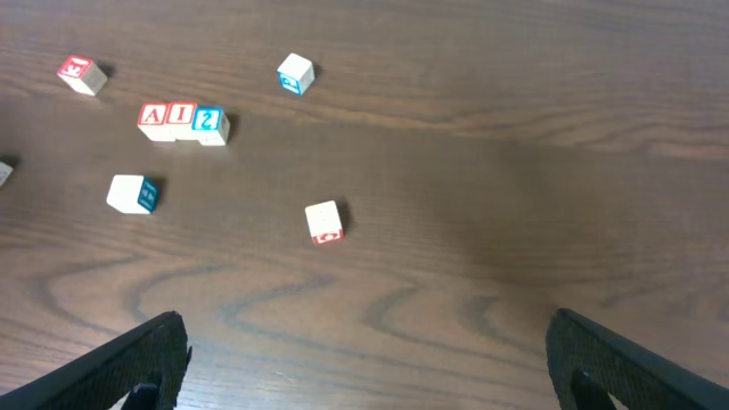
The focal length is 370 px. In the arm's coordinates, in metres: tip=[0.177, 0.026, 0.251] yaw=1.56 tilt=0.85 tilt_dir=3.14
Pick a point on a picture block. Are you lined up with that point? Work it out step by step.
Picture block: at (132, 195)
Spot straight below the gripper: (364, 361)
Error right in the image ≈ -0.232 m
Error up in the image ≈ 0.150 m
Image right, in the arm's axes = (cos(yaw), sin(yaw)) = (cos(1.56), sin(1.56)) = (0.011, 1.000)
Image up, in the arm's axes = (-sin(yaw), cos(yaw)) = (-1.000, 0.011)
Move = error right × image right + error up × image up = -0.232 × (0.011, 1.000) + 0.150 × (-1.000, 0.011) = (-0.153, -0.230) m
New position = tip + move = (0.177, 0.026) + (-0.153, -0.230) = (0.024, -0.204) m
Length of the move = √((-0.153)² + (-0.230)²) = 0.276 m
Lined up (within 0.02 m)? 0.276 ≥ 0.02, so no
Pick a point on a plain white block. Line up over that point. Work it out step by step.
Plain white block: at (322, 214)
Spot straight below the gripper: (364, 361)
Error right in the image ≈ -0.040 m
Error up in the image ≈ 0.131 m
Image right, in the arm's axes = (cos(yaw), sin(yaw)) = (cos(1.56), sin(1.56)) = (0.011, 1.000)
Image up, in the arm's axes = (-sin(yaw), cos(yaw)) = (-1.000, 0.011)
Move = error right × image right + error up × image up = -0.040 × (0.011, 1.000) + 0.131 × (-1.000, 0.011) = (-0.131, -0.039) m
New position = tip + move = (0.177, 0.026) + (-0.131, -0.039) = (0.046, -0.013) m
Length of the move = √((-0.131)² + (-0.039)²) = 0.137 m
Lined up before moving (within 0.02 m)? 0.137 ≥ 0.02, so no
